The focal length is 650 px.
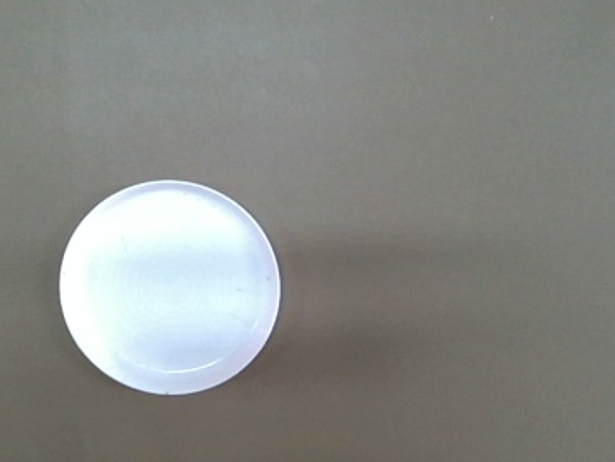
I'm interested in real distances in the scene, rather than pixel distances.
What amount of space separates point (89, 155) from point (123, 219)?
6.0cm

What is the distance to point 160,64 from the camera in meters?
0.529

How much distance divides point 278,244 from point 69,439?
25.8 cm

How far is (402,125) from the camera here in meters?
0.559

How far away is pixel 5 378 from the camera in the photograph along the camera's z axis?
0.549 m

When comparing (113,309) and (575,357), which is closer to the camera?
(113,309)

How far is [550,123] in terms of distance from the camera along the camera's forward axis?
0.572 meters

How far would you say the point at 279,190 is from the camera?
554 mm

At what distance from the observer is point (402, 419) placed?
593 millimetres

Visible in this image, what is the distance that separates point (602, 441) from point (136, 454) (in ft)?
1.413

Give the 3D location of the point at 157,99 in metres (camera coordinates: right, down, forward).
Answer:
(-0.124, -0.108, 0.533)

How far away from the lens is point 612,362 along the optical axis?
1.995 ft

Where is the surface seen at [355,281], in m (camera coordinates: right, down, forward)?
(0.041, 0.044, 0.572)

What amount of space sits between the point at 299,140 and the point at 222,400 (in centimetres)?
23.9

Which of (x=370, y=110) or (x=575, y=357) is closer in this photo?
(x=370, y=110)

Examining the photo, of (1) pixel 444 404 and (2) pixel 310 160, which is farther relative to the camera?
(1) pixel 444 404

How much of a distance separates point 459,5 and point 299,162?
0.181 m

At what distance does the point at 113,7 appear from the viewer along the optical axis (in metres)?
0.519

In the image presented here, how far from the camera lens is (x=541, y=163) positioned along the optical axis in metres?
0.576

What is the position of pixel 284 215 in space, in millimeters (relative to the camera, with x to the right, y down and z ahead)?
(-20, -13, 557)

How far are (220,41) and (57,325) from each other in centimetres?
27.9
